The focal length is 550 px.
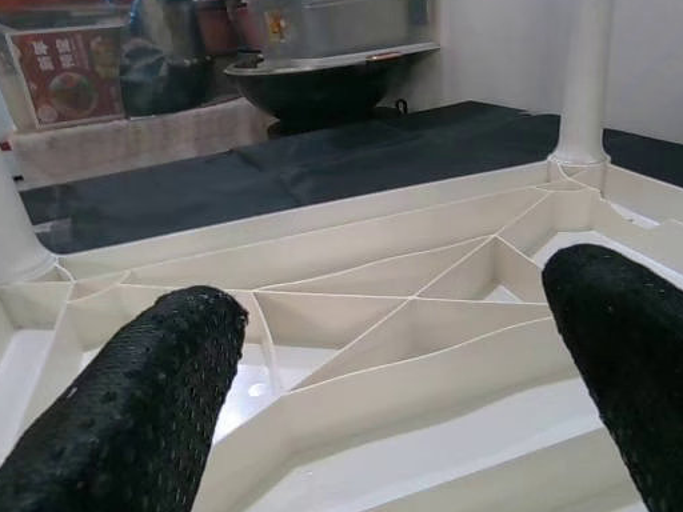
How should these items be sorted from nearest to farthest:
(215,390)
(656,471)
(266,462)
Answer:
(656,471) < (215,390) < (266,462)

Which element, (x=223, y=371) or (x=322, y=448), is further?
(x=322, y=448)

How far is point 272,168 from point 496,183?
32.5cm

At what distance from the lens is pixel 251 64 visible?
107.6cm

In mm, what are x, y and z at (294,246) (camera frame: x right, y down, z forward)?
(-33, -7, 380)

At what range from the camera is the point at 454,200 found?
44.3 cm

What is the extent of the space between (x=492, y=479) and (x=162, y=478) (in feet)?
0.471

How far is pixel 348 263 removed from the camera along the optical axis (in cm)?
38.8

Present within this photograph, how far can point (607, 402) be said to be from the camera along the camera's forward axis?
0.270 feet

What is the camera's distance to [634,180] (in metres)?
0.426

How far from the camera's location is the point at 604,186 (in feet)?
1.486

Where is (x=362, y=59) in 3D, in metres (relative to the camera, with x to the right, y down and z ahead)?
(0.036, -0.335, 0.915)

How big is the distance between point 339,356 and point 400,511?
0.090m

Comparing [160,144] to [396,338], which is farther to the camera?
[160,144]

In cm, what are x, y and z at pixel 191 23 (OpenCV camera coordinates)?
(-32.3, -50.3, 117.6)

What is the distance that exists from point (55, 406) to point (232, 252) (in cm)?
31.3

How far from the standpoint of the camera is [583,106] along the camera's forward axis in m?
0.468

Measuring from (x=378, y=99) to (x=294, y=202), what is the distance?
1.796 ft

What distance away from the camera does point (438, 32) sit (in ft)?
3.173

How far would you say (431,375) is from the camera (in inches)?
9.54

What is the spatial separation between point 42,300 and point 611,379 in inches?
14.52

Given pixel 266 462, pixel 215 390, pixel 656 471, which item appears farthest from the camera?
pixel 266 462
